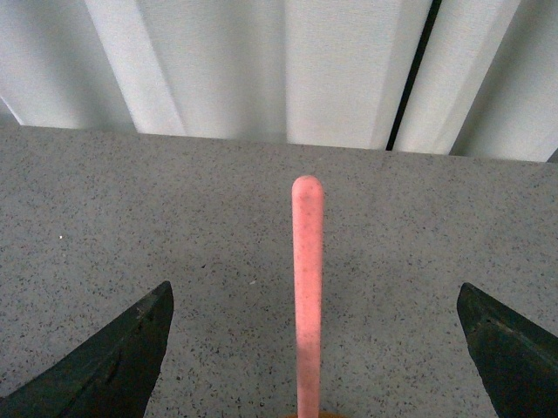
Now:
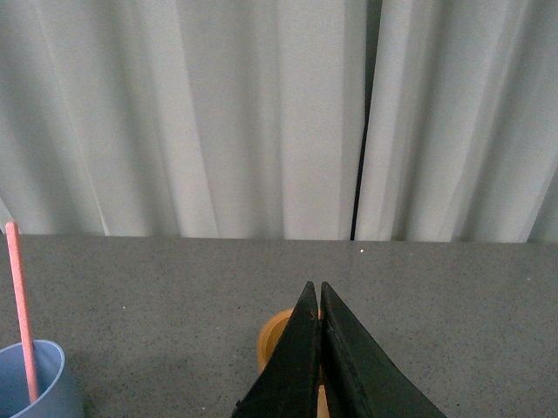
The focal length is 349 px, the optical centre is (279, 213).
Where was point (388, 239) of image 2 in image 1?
[446, 153]
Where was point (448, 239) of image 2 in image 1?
[544, 160]
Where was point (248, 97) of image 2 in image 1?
out of view
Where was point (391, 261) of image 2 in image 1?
[452, 195]
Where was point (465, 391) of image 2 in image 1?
out of view
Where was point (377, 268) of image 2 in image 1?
[429, 206]
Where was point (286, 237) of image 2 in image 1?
[290, 141]
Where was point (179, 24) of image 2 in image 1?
out of view
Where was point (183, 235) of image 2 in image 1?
[136, 131]
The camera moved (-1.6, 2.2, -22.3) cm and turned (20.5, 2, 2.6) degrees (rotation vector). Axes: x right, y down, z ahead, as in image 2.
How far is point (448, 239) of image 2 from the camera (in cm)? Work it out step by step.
Same point in image 1: (544, 160)
Lens distortion: small
With the camera's turn undone = (544, 160) rotated by (-20.5, -2, -2.6) degrees = (527, 274)
Disparity in x = 527 - 448 = 79 px
Pixels from centre = 527 - 279 = 248 px
Depth = (focal length × move right - pixels from centre × move ahead) / disparity = (349 × (-1.6) - 248 × (-22.3)) / 79 = (-558.4 - (-5530.4)) / 79 = 4972 / 79 = 62.9 cm
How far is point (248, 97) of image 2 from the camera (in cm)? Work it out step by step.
Same point in image 1: out of view, so can't triangulate
Depth ≈ 52.5 cm
